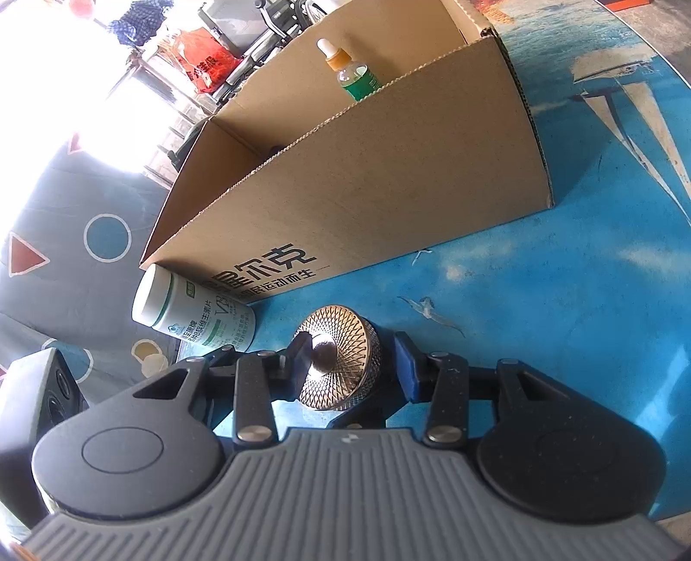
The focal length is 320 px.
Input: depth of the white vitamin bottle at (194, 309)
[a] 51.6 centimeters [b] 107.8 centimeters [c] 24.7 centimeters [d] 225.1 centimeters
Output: c
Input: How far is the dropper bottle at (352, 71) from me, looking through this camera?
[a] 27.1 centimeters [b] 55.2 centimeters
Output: a
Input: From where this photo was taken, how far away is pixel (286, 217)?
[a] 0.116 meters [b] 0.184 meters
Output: b
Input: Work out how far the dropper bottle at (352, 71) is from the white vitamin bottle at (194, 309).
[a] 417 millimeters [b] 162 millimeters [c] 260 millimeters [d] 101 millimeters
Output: c
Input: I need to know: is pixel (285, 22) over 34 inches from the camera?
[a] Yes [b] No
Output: a
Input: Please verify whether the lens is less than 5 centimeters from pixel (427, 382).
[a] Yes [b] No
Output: b
